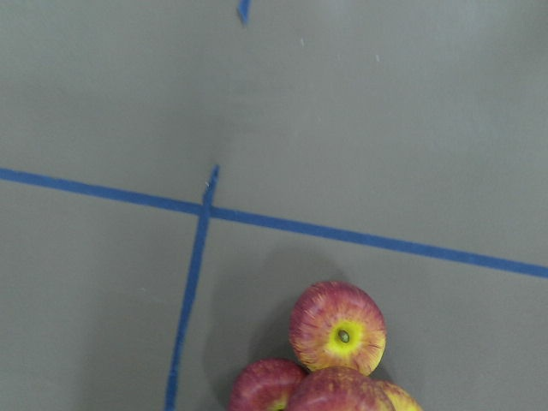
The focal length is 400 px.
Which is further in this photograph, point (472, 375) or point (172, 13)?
point (172, 13)

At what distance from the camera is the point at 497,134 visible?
1.156 ft

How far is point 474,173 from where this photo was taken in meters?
0.348

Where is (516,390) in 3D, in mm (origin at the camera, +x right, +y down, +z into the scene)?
(202, 153, 329)

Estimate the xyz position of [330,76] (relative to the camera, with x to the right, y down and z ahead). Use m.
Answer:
(0.051, -0.117, 0.356)

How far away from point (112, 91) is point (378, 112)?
9.26 inches

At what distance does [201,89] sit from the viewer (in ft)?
1.154

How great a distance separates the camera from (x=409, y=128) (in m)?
0.351

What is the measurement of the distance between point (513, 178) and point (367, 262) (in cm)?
15.0

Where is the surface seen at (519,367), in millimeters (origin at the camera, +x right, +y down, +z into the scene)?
(205, 134, 331)

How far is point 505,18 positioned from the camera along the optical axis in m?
0.364

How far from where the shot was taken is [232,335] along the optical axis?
0.328 meters

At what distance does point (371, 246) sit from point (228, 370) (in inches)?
6.19

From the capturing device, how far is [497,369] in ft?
1.082

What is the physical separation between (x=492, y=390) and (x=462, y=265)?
10.5cm

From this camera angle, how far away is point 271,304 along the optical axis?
33.2 cm

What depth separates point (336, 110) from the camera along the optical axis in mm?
352

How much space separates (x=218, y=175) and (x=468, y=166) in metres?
0.219

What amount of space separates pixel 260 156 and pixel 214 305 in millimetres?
132
